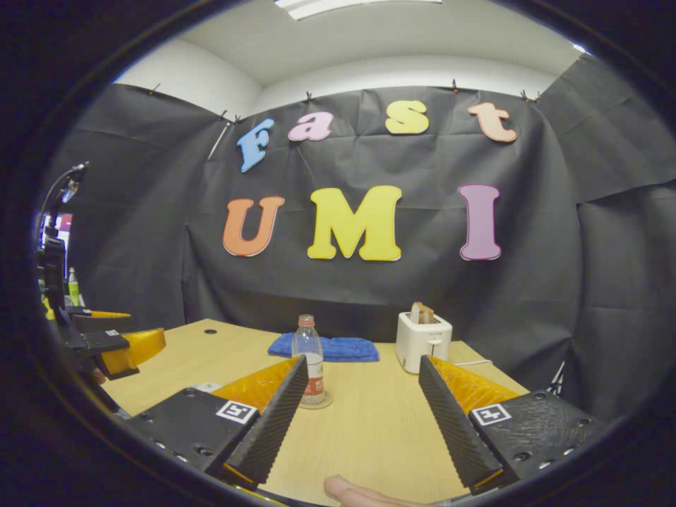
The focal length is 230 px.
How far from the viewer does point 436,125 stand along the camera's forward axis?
76.9cm

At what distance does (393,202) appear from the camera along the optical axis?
78.5 cm

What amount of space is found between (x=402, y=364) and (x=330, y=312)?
352mm

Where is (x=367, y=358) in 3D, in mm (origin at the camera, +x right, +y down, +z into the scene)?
(81, 372, 627)

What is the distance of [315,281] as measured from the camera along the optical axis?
0.851 m

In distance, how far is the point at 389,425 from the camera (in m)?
0.297

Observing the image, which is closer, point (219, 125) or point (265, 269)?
point (265, 269)

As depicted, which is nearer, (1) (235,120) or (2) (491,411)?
(2) (491,411)

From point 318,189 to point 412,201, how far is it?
0.388m

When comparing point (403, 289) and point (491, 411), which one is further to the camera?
point (403, 289)

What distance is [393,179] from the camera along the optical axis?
801mm

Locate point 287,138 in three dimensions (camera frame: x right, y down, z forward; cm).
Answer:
(-29.3, -69.7, 104.4)

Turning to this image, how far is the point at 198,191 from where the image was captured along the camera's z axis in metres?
1.163

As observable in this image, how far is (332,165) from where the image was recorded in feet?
2.959

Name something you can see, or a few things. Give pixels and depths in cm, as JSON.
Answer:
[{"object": "thin round coaster", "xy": [323, 404], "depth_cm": 36.9}]

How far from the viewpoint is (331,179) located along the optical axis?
0.894 metres

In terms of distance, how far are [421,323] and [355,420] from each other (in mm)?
379

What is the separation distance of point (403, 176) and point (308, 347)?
29.13 inches
